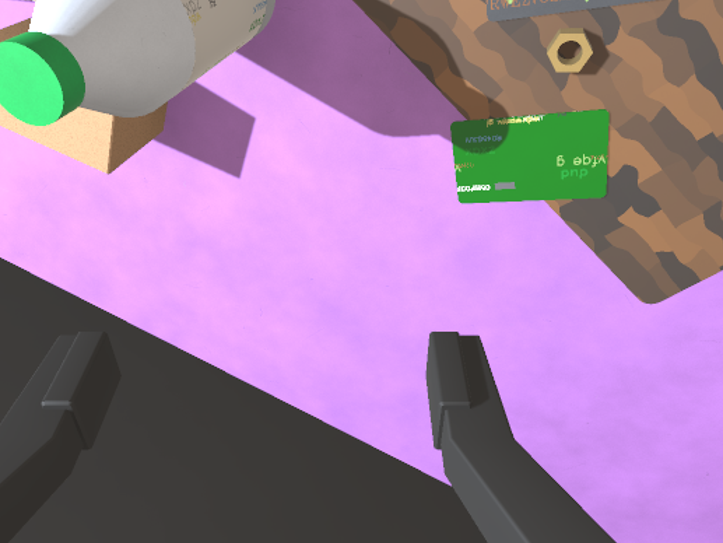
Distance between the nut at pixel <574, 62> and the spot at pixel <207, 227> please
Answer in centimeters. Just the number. 26.9
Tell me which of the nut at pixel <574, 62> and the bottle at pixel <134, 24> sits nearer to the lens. bottle
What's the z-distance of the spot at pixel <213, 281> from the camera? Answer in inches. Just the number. 18.9
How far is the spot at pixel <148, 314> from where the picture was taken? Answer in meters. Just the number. 0.520
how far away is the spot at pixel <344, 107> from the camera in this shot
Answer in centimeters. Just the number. 36.9
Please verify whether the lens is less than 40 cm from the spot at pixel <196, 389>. Nope.
